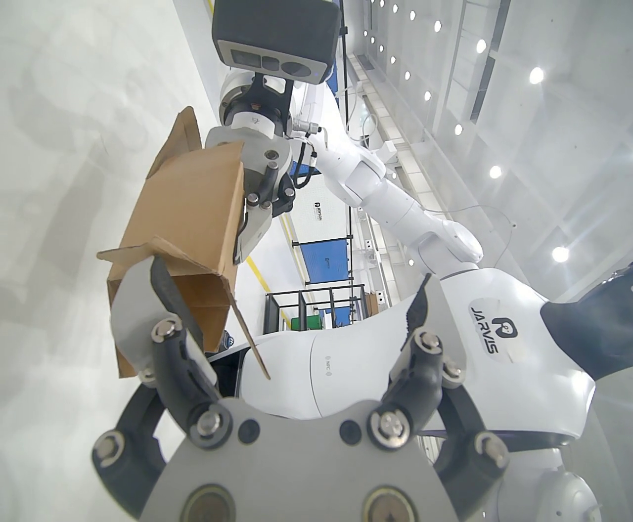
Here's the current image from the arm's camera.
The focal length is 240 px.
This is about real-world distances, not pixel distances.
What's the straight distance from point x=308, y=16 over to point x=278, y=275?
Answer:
~322.1 centimeters
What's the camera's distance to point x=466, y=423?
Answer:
~6.8 centimeters
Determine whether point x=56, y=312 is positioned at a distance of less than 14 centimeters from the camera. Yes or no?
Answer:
no
